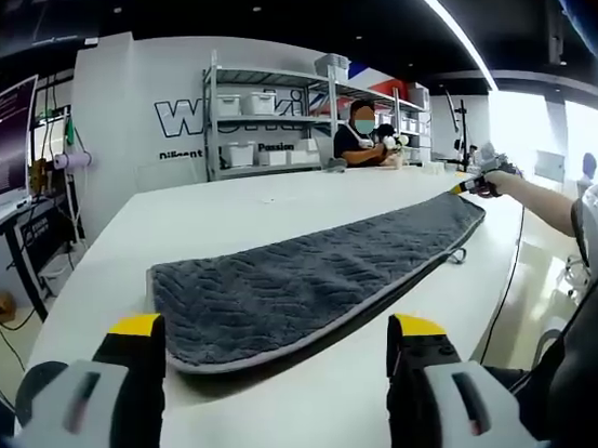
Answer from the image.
**How far away from the viewer does pixel 303,154 sit?
[A] 8.4 feet [B] 17.6 feet**
A

**How far away from the viewer does the white table located at 268,206 sit?
[A] 2.0 feet [B] 6.1 feet [C] 3.5 feet [D] 1.1 feet**
A

**How far away from the viewer does pixel 214,345 sit?
[A] 1.0 feet [B] 0.5 feet**
B

**How far away from the viewer does pixel 371,66 sit?
[A] 18.4 feet [B] 7.7 feet [C] 11.9 feet [D] 5.0 feet**
C

**How far away from the viewer does pixel 409,87 sit?
[A] 50.1 feet [B] 21.2 feet [C] 32.6 feet [D] 13.8 feet**
D

**How far away from the viewer does pixel 337,134 sit?
[A] 3.3 feet [B] 1.2 feet [C] 2.0 feet [D] 5.7 feet**
D

